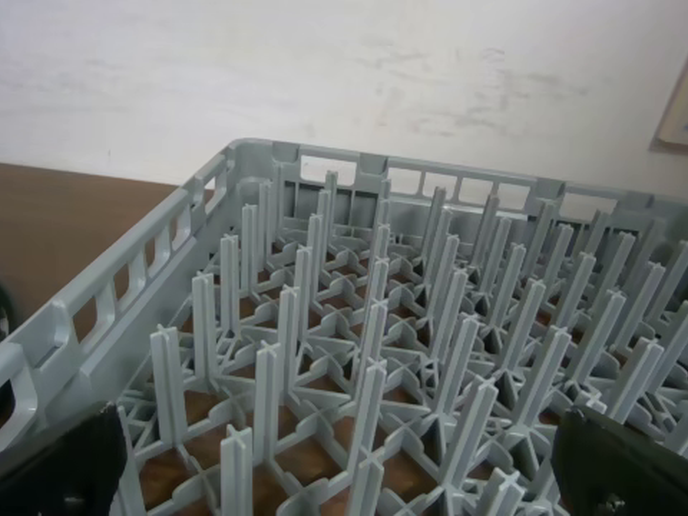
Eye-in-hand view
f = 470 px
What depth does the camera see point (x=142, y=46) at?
21.4in from the camera.
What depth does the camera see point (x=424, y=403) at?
12.4in from the camera.
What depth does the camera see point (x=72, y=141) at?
24.0in from the camera.
